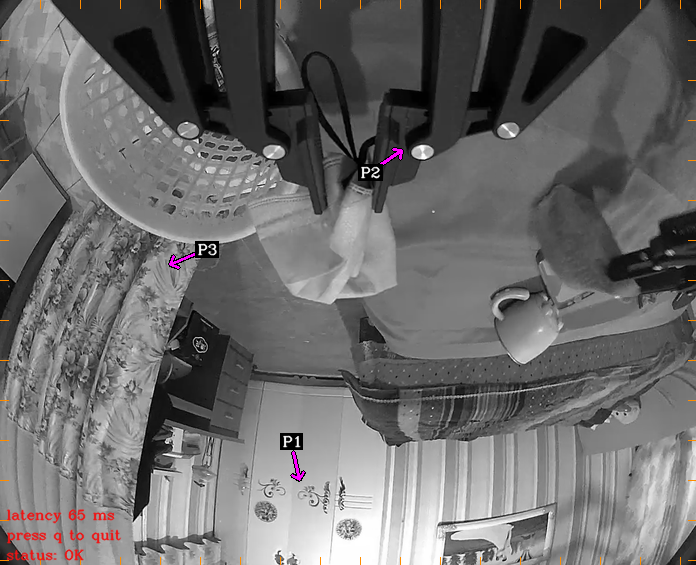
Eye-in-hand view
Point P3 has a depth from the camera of 616 millimeters.
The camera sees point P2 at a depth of 80 millimeters.
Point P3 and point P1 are 2215 millimeters apart.
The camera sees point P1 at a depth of 1988 millimeters.
